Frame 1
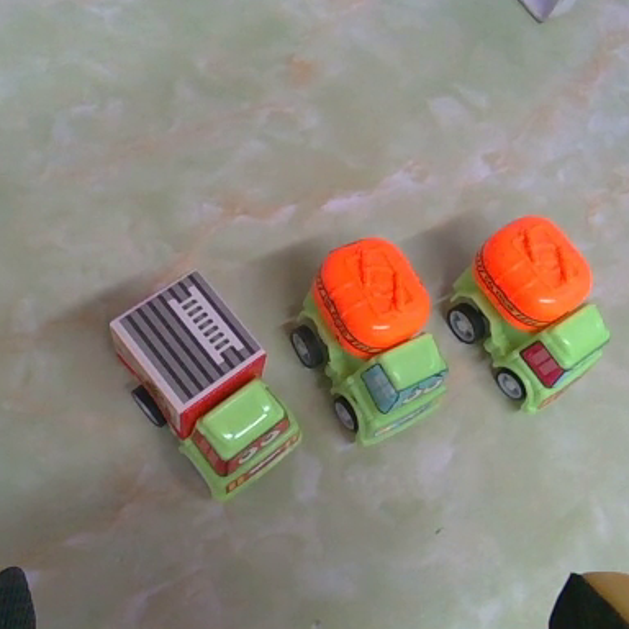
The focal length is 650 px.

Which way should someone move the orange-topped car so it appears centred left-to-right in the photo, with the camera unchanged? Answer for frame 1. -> left
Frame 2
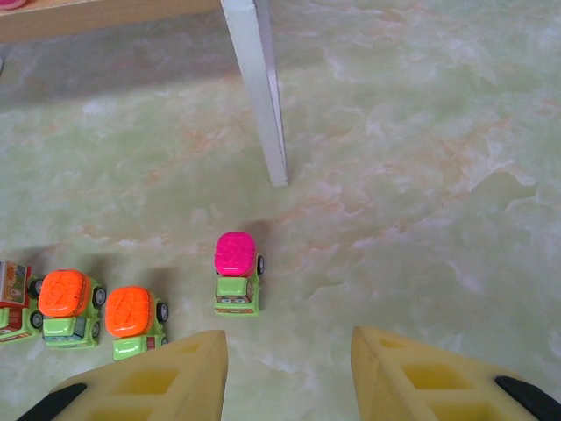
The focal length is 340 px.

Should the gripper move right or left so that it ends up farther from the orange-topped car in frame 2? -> right
